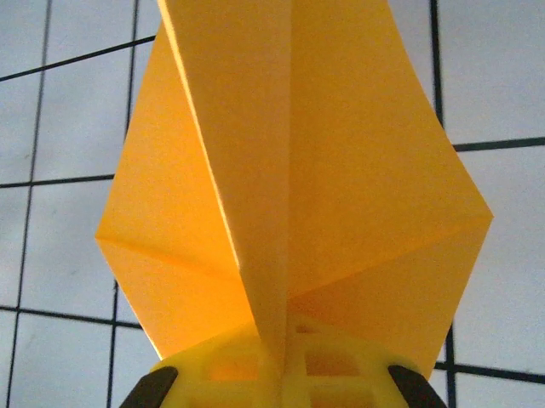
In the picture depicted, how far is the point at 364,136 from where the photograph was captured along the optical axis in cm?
8.0

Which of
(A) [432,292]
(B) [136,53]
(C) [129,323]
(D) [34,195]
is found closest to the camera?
(A) [432,292]

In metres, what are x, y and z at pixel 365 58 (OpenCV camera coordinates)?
(0.023, -0.036, 0.081)

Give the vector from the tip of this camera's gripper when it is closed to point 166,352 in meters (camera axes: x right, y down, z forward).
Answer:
(-0.034, 0.009, 0.007)

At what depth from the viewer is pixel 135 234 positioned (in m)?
0.09

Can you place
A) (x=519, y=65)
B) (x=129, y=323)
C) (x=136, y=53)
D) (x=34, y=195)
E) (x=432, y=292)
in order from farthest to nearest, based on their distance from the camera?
(x=34, y=195) > (x=136, y=53) > (x=129, y=323) > (x=519, y=65) > (x=432, y=292)

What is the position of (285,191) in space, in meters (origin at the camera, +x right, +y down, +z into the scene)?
(0.003, -0.003, 0.064)

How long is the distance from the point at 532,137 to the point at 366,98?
0.376 ft

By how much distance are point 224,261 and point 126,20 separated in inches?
9.75

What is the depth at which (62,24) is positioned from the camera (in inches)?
11.03

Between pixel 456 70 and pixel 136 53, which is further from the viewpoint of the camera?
pixel 136 53

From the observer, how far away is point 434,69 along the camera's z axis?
16.6cm

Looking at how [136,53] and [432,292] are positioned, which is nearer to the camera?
[432,292]

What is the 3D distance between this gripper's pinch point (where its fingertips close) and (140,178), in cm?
5.8

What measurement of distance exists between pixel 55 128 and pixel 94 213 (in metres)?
0.09

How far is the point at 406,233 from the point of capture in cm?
8.5

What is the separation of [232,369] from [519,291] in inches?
5.31

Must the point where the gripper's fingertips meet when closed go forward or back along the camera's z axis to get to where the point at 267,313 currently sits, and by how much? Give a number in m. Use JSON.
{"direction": "back", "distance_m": 0.026}

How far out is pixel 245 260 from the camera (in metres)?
0.06

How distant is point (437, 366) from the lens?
15.1 centimetres

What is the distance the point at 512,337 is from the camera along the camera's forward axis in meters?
0.14

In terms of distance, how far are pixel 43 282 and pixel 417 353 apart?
10.50 inches

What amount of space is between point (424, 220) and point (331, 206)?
0.084 ft

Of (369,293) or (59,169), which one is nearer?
(369,293)

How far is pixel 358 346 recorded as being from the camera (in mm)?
71

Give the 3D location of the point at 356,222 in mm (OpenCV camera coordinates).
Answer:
(20, 4, 82)

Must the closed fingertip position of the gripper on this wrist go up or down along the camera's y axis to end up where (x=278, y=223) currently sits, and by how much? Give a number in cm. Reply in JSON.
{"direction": "up", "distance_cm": 3.1}
